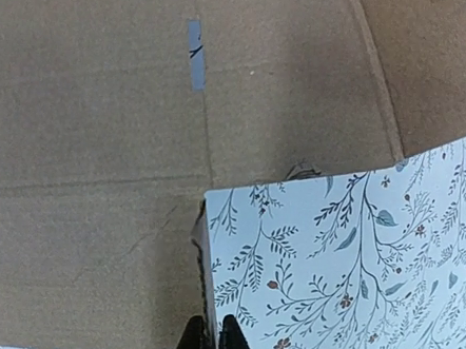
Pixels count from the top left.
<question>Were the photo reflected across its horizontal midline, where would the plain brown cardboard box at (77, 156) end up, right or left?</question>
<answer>Left</answer>
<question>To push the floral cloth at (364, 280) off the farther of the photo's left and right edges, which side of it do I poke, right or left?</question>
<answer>Right</answer>
